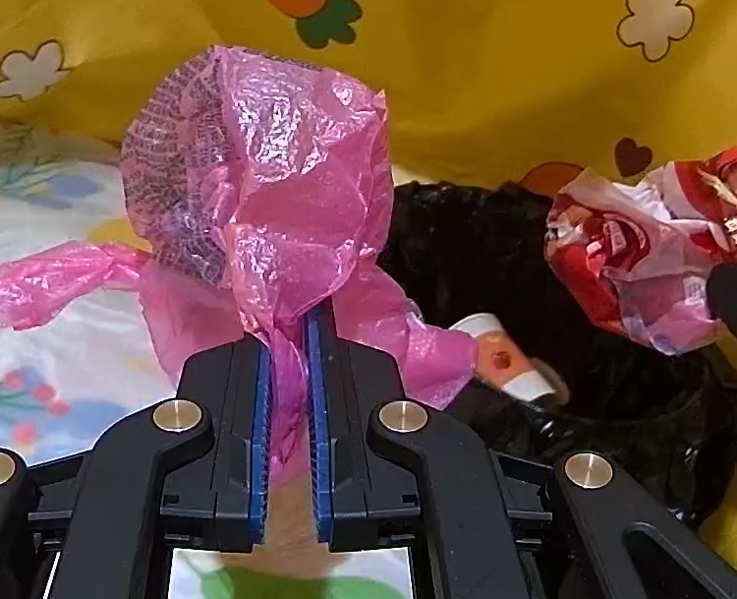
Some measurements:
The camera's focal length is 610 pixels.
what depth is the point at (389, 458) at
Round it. About 8 centimeters
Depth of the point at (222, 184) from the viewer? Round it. About 11 centimeters
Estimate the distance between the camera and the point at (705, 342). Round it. About 20 centimeters
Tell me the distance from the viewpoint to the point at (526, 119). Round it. About 49 centimeters
